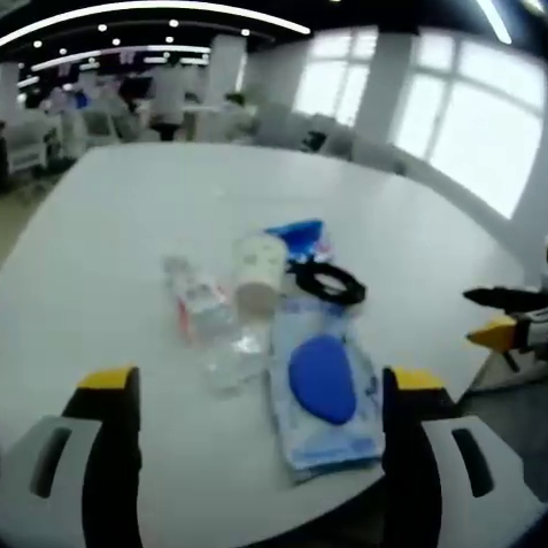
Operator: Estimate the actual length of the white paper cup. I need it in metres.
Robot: 0.106
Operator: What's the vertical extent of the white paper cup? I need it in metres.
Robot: 0.060
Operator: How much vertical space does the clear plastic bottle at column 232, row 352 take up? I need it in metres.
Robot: 0.054
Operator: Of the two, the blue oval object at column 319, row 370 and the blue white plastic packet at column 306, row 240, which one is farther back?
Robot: blue white plastic packet
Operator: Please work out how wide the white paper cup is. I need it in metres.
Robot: 0.056
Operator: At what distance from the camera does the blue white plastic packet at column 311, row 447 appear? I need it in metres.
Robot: 0.175
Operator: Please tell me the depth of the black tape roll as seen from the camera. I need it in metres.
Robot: 0.358
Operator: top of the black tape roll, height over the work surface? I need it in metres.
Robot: 0.026
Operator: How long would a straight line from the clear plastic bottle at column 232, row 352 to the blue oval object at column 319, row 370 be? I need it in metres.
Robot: 0.097
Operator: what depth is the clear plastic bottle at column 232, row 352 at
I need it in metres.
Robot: 0.253
